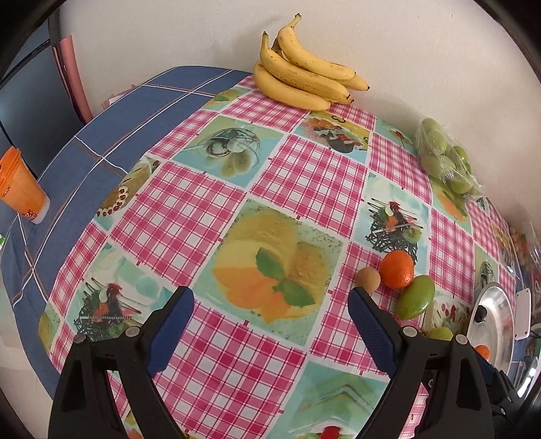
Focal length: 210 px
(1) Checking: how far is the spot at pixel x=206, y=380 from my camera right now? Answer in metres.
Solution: Roughly 0.138 metres.
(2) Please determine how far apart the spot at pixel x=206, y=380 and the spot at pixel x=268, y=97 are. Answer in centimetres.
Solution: Approximately 42.4 centimetres.
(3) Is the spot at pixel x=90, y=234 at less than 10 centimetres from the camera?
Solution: no
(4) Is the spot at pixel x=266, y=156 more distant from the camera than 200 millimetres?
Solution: yes
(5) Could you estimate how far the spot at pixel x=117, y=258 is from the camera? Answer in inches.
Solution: Around 7.0 inches.
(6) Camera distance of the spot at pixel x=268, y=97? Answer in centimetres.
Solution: Somewhere near 32.5 centimetres.
